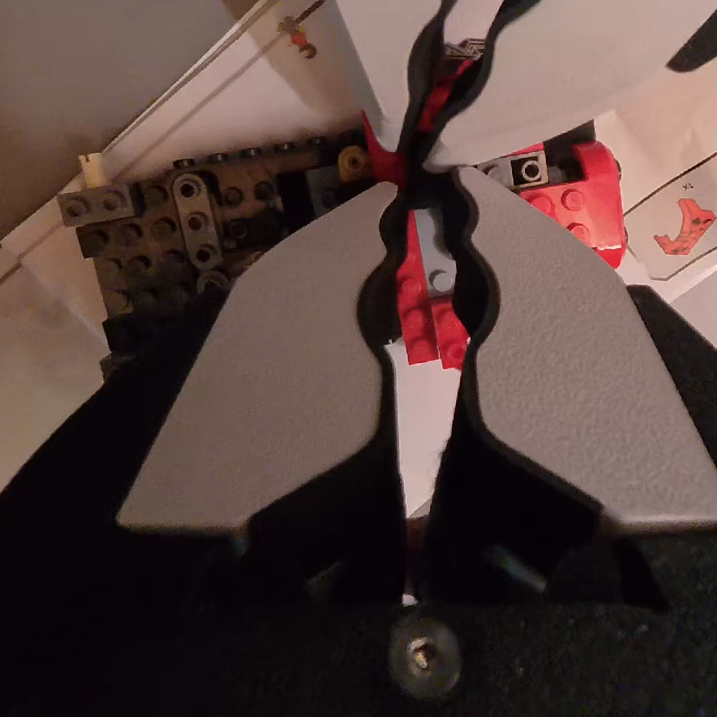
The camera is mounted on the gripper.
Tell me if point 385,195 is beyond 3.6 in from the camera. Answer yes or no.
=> yes
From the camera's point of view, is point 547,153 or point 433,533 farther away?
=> point 433,533
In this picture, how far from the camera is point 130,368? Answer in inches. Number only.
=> 3.5
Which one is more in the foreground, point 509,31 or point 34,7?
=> point 509,31
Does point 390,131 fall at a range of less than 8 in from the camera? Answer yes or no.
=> yes
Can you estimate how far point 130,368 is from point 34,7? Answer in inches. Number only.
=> 4.5
